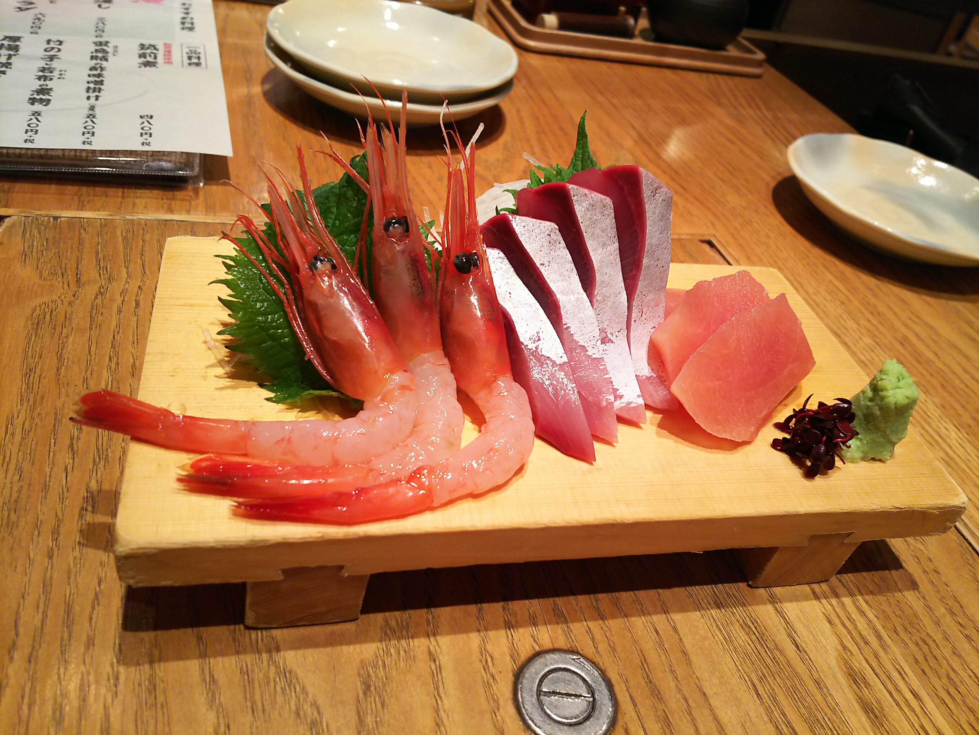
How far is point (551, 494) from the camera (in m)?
0.233
